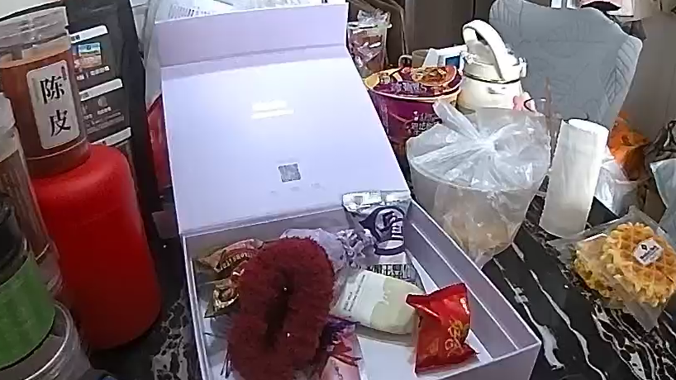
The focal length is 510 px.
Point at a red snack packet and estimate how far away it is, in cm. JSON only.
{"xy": [441, 329], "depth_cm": 36.1}
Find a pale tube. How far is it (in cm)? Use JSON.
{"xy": [378, 304], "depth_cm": 40.6}
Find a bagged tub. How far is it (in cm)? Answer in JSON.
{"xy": [477, 181], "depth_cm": 45.2}
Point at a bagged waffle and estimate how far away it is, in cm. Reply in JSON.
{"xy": [630, 266], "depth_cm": 40.0}
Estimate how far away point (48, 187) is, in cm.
32.2
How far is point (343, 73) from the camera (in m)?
0.564
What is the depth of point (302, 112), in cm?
52.4
